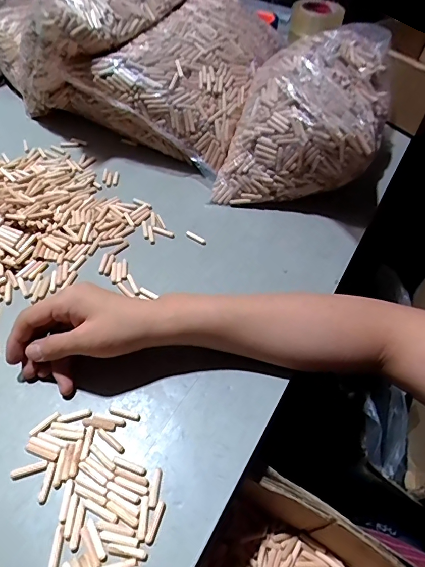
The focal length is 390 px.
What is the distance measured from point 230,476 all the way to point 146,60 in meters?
0.50

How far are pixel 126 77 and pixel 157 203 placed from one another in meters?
0.17

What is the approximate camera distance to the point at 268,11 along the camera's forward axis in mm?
831

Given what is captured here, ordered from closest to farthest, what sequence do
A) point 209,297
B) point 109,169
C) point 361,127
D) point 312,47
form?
point 209,297 < point 361,127 < point 312,47 < point 109,169

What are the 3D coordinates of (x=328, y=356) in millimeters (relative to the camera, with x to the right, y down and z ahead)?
(108, 67, 367)

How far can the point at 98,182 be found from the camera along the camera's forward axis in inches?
21.91

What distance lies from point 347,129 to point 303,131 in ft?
0.17

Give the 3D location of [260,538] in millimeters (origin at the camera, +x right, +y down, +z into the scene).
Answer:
(49, 260, 403)

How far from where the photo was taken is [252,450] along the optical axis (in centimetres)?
34.1

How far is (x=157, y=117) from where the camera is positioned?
0.53 m

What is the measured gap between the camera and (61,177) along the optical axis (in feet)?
1.81

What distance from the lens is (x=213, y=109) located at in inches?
21.08

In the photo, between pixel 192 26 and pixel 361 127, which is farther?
pixel 192 26

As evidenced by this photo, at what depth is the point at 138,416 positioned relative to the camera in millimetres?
357

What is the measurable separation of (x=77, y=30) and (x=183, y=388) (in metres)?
0.45

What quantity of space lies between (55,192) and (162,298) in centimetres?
25.6

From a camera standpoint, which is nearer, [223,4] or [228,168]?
[228,168]

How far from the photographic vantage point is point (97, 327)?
13.32 inches

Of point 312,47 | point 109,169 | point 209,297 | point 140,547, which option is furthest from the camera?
point 109,169

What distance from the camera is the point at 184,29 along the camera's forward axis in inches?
22.19

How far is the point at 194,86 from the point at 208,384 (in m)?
0.40

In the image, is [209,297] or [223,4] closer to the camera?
[209,297]

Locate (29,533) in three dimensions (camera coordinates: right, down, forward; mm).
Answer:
(-139, 190, 301)
